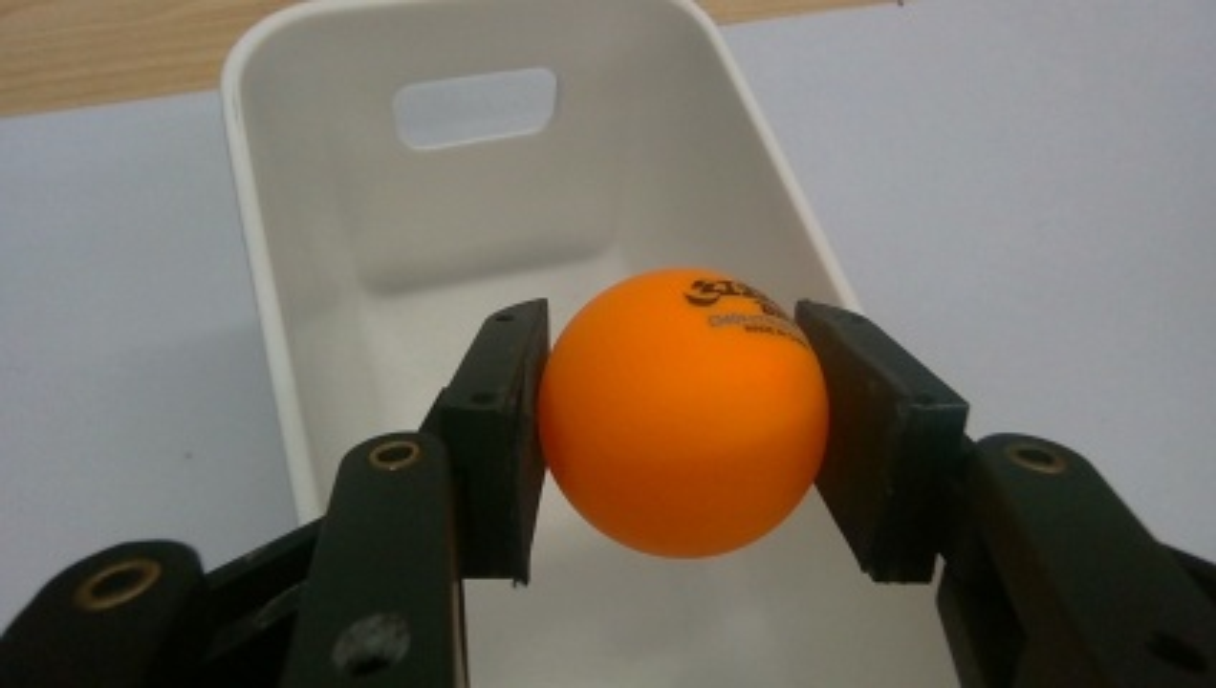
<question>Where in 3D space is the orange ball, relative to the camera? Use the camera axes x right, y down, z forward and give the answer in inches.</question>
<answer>(0.4, 0.4, 3.1)</answer>
